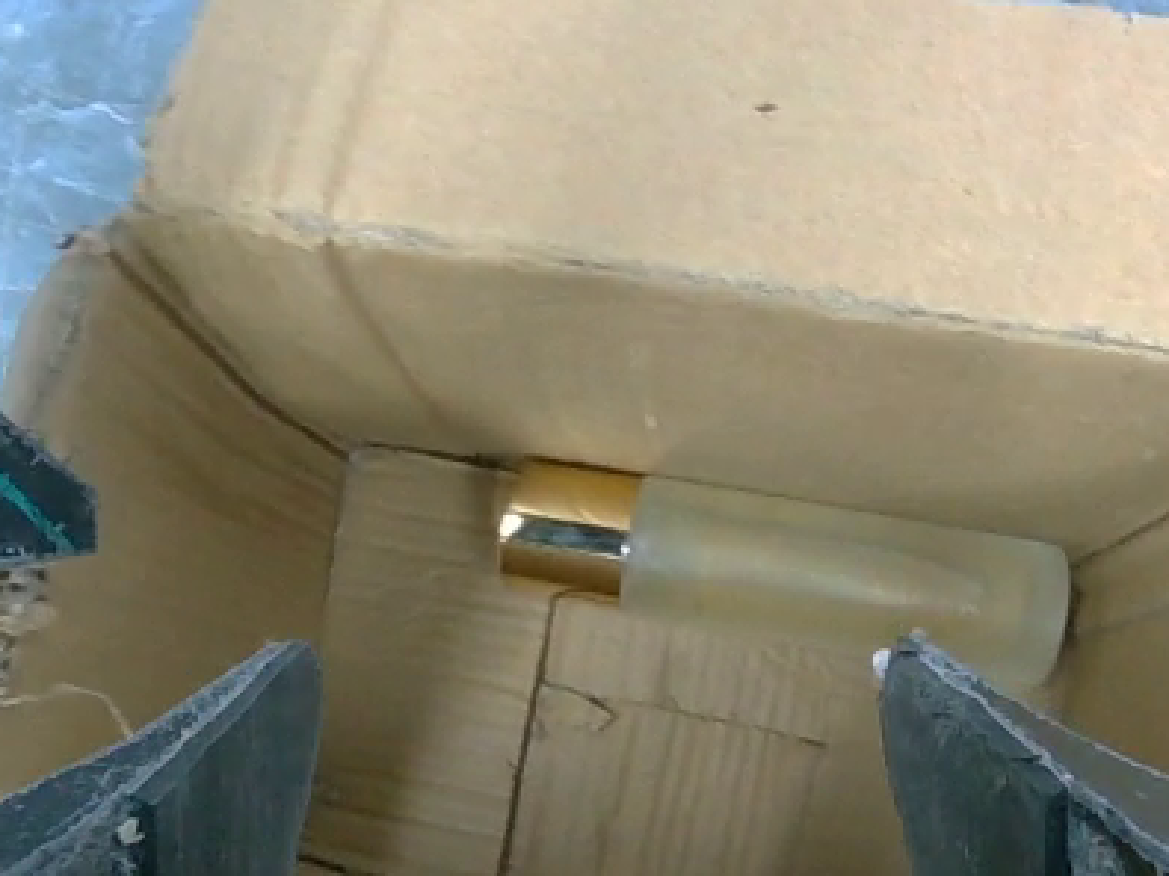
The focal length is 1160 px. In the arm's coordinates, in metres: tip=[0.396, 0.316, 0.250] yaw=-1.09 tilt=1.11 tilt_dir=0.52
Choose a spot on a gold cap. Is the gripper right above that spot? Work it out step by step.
Gold cap: pixel (569, 516)
Going straight down, the gripper lands at: (655, 749)
Offset right in the picture: about -0.023 m
Offset up in the picture: about 0.065 m
Picture right, in the arm's axes = (cos(yaw), sin(yaw)) = (cos(-1.09), sin(-1.09)) = (0.462, -0.887)
Picture up, in the arm's axes = (-sin(yaw), cos(yaw)) = (0.887, 0.462)
Move = offset right * picture right + offset up * picture up = -0.023 * (0.462, -0.887) + 0.065 * (0.887, 0.462) = (0.047, 0.050) m
Target = tip + move = (0.396, 0.316) + (0.047, 0.050) = (0.443, 0.366) m
Length of the move = sqrt(0.047^2 + 0.050^2) = 0.069 m
Lined up (within 0.02 m)? 0.069 >= 0.02, so no
